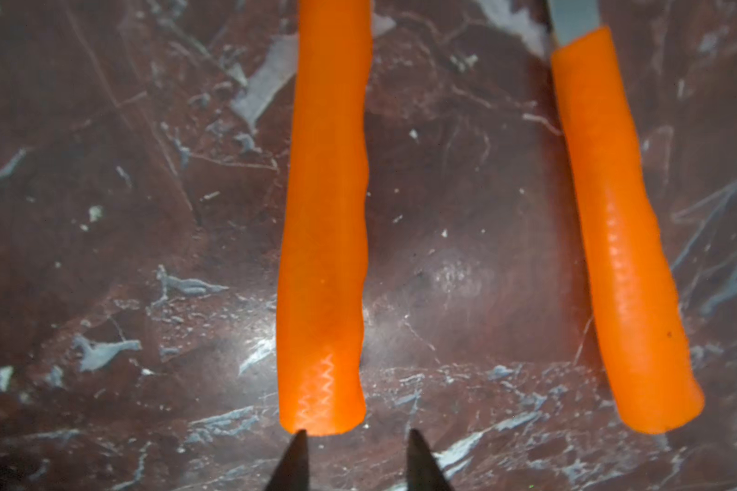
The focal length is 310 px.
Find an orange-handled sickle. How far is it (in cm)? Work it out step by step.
Location: (643, 341)
Endpoints: (568, 44), (666, 430)
Size in the image = √((666 − 568)² + (430 − 44)²) = 398 px
Actual size ≈ 14.1 cm
Depth = focal length × actual size / size in the image = 310 × 14.1 / 398 = 11.0 cm
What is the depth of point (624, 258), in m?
0.103
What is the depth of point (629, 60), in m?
0.094
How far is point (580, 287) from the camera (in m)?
0.124
